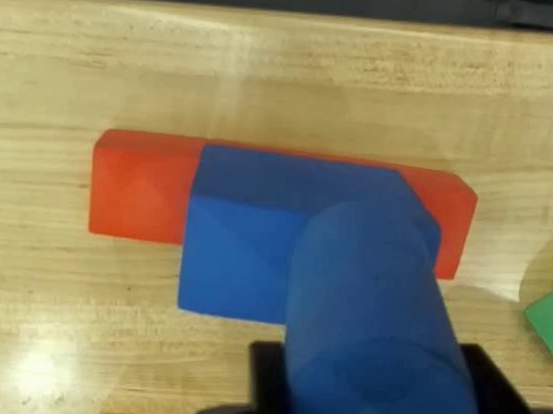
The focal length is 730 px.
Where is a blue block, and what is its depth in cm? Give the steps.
Pixel: (380, 380)
Edge pixels: (288, 371), (451, 330)
Size in the image = sqrt((451 - 288)**2 + (371 - 330)**2) = 168 px
Real size ~ 3.5 cm
Distance = focal length * real size / size in the image = 730 * 3.5 / 168 = 15.2 cm
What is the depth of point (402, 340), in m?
0.14
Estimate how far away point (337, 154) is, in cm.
31.2
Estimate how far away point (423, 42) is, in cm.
29.3
